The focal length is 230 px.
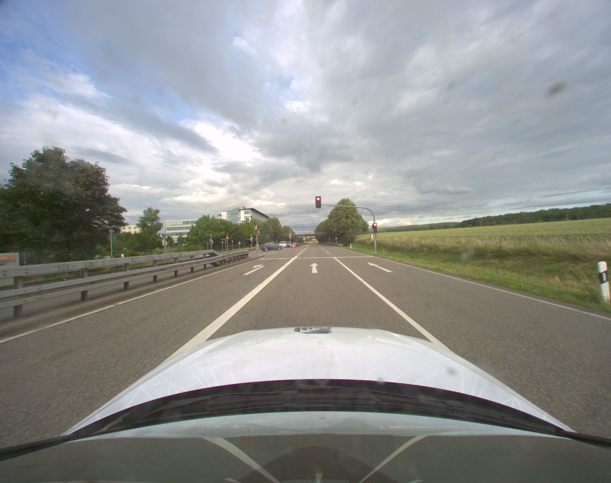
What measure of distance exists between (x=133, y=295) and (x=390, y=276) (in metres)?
8.94

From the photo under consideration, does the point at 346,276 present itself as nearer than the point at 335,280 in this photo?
No

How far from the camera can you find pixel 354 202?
6764 cm

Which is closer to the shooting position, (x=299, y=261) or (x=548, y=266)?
(x=548, y=266)

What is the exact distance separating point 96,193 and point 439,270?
24.4 m

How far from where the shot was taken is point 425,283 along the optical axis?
7696 mm

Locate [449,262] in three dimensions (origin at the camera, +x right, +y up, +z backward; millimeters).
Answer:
(9289, -1456, -15174)

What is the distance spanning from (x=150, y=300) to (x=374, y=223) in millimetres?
23078

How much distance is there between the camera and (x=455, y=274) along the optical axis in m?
9.52

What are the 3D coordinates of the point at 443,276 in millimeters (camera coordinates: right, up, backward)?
(5431, -1435, -9246)

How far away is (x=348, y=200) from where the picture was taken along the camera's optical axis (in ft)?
222

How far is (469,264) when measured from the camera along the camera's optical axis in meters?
13.5

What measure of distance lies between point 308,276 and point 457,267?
8.22 metres

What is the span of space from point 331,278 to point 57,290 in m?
7.64

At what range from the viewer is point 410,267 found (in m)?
12.4

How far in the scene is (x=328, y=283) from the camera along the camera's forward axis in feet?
27.0

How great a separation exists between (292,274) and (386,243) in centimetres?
2437

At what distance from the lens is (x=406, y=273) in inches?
401

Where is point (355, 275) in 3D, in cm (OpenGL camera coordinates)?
(200, -150, -994)

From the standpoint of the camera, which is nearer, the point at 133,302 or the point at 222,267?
the point at 133,302

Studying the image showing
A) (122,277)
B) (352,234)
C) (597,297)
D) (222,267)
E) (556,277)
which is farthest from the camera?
(352,234)

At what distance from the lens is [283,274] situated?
1029 centimetres

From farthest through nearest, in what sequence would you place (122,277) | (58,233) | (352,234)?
(352,234) → (58,233) → (122,277)
